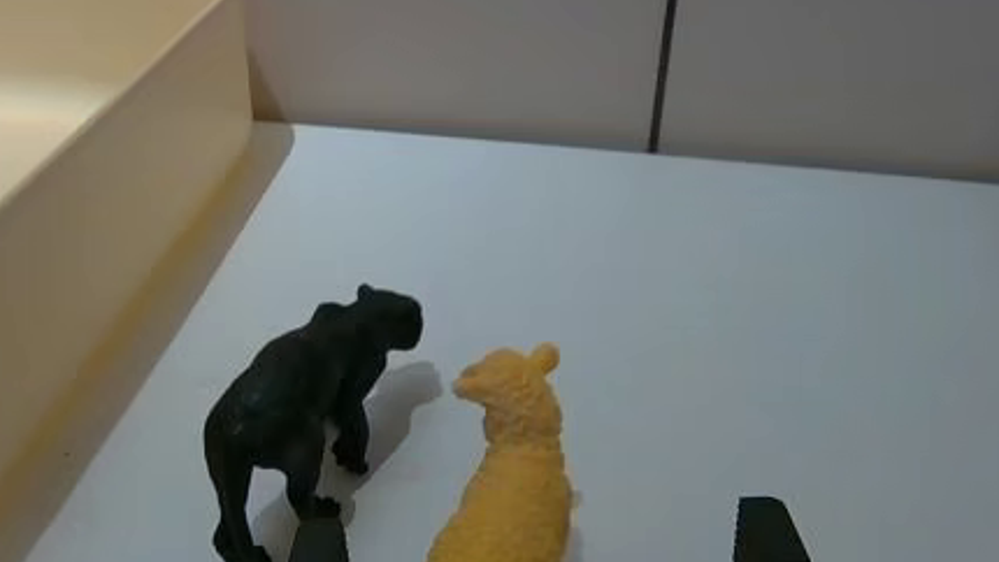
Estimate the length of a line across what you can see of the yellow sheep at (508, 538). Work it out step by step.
Actual size ≈ 2.7 cm
Edges: (446, 522), (563, 553)
Size in pixels = sqrt((563 - 446)^2 + (553 - 522)^2) = 121 px
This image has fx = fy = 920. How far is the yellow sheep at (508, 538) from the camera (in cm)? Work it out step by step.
Depth = focal length * actual size / size in pixels = 920 * 2.7 / 121 = 20.5 cm
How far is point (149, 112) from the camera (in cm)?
30.9
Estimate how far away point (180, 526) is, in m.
0.263
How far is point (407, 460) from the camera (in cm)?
28.7
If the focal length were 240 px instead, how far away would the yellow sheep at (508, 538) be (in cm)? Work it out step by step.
Depth = focal length * actual size / size in pixels = 240 * 2.7 / 121 = 5.4 cm
